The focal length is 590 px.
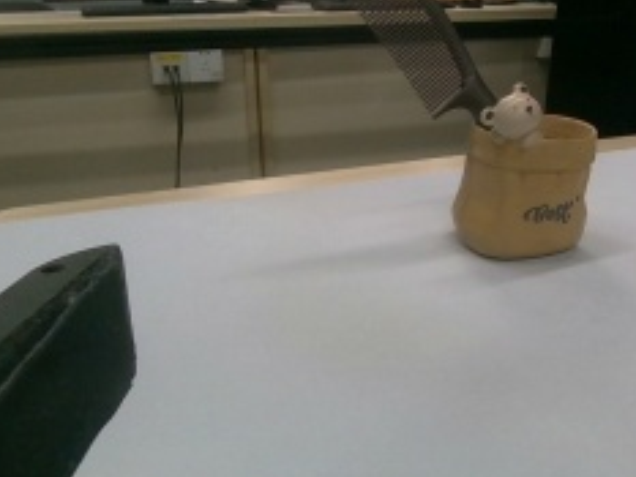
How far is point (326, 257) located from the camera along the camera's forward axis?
1.243 feet

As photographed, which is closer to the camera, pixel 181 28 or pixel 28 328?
pixel 28 328

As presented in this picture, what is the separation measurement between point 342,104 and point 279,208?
121.4 cm

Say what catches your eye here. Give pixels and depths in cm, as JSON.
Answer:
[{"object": "wall socket", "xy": [186, 66], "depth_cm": 142.9}, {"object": "long counter", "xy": [181, 25], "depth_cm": 138.9}]

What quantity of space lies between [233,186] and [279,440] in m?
0.36

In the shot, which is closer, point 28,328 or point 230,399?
point 28,328

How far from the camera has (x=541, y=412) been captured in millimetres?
244

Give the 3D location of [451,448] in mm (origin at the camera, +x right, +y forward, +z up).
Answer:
(52, 228, -82)

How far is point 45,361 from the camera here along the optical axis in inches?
2.79

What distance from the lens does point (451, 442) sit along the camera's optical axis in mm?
230

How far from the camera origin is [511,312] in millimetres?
315

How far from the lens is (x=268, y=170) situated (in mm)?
1635

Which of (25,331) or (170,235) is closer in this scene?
(25,331)

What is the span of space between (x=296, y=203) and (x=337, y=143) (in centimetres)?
122.4

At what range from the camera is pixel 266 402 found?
0.843ft

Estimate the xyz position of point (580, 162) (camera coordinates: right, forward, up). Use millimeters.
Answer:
(157, 346, 46)

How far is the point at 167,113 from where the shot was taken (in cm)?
148.9
